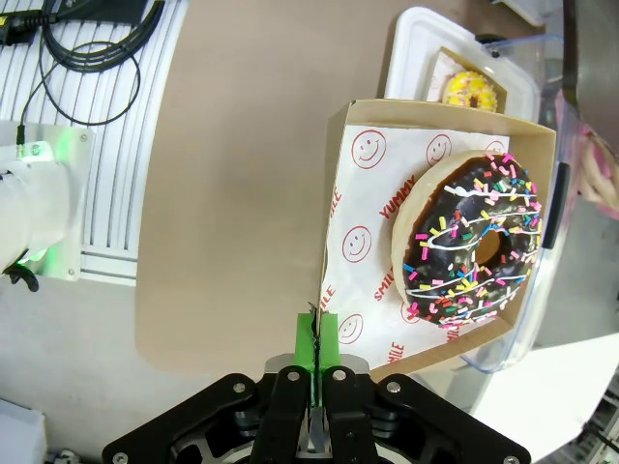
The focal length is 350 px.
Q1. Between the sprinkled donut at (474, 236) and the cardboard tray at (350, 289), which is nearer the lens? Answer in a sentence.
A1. The sprinkled donut is nearer.

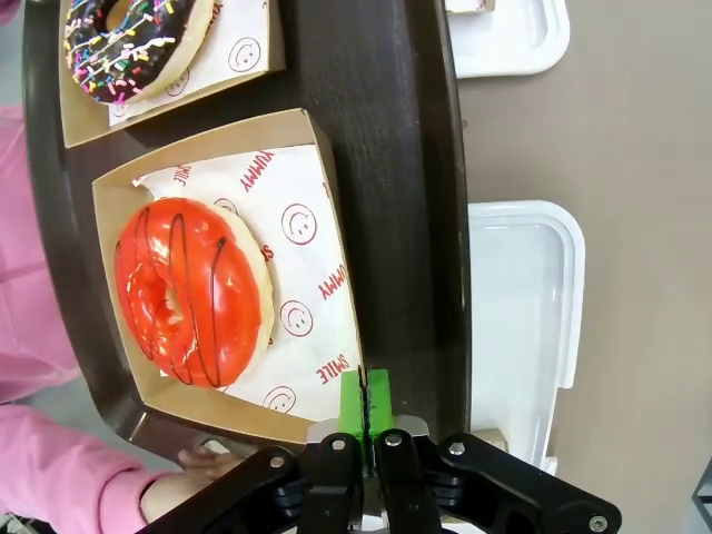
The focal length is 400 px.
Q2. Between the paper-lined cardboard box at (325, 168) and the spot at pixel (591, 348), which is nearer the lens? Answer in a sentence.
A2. The paper-lined cardboard box at (325, 168) is nearer.

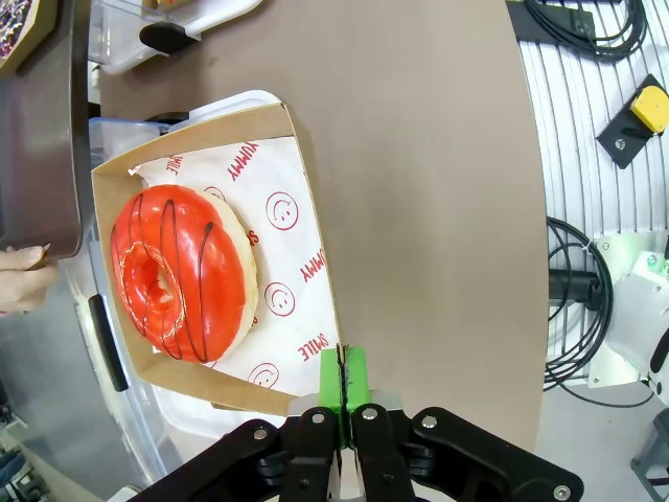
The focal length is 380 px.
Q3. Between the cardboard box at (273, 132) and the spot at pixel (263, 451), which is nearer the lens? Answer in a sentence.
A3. The spot at pixel (263, 451) is nearer.

